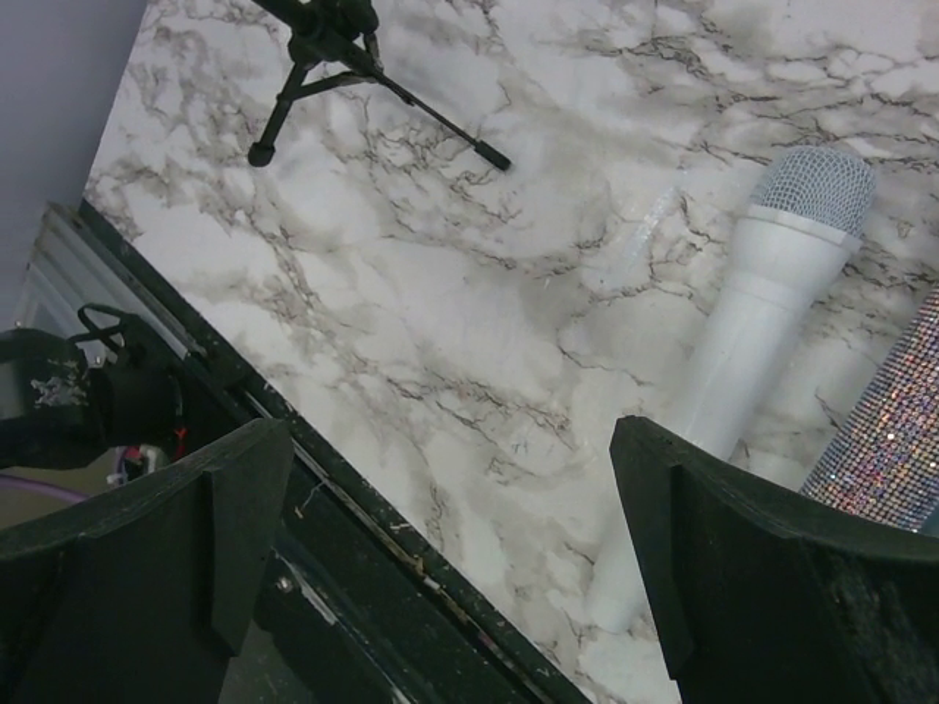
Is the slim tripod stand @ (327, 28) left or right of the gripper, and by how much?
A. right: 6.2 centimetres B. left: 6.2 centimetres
B.
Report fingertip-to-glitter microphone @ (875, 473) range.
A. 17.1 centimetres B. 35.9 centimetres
A.
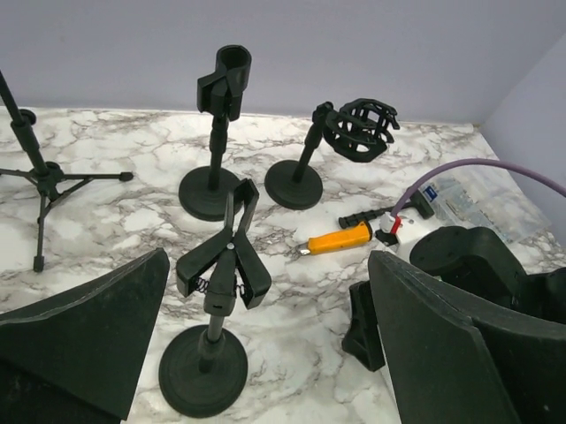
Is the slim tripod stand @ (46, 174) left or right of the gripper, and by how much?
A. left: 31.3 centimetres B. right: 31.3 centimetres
A.
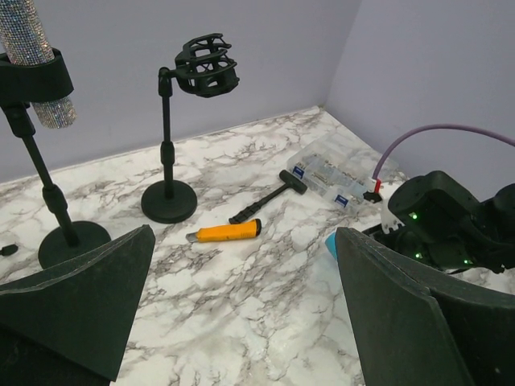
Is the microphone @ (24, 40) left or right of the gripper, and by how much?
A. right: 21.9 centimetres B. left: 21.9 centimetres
B.
